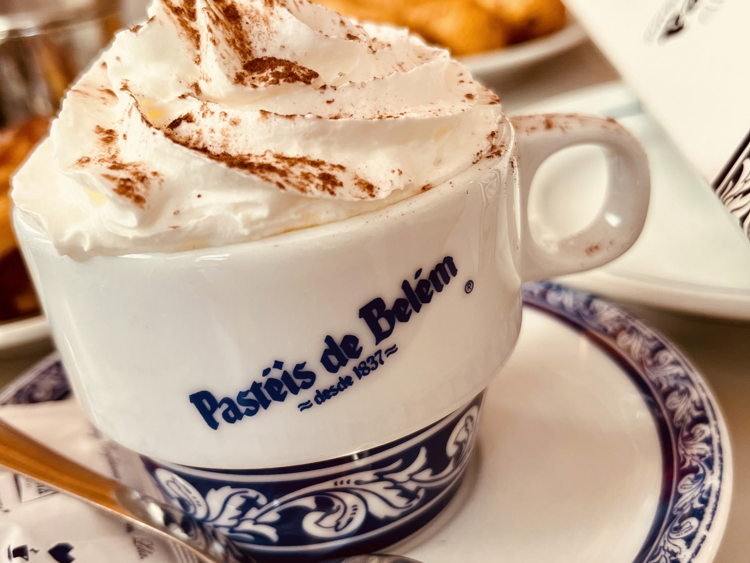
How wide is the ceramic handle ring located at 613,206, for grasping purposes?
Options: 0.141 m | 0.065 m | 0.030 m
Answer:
0.030 m
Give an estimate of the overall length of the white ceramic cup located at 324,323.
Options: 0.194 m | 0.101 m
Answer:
0.101 m
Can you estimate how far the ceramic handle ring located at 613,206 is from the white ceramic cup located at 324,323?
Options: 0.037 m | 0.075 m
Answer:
0.075 m
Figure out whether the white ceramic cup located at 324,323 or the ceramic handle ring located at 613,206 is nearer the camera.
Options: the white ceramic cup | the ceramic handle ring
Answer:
the white ceramic cup
